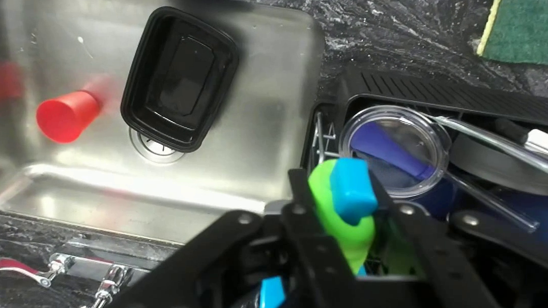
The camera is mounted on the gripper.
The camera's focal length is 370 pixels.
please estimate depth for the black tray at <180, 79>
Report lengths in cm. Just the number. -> 65.1
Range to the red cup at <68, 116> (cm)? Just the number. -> 61.6
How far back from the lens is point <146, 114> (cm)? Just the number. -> 66.7
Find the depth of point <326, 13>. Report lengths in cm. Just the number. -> 43.4
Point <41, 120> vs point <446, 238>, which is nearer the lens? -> point <446, 238>
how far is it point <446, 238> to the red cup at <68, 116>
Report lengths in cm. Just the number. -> 64.8
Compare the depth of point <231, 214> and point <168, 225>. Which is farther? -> point <168, 225>
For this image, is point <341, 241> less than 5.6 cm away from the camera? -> no
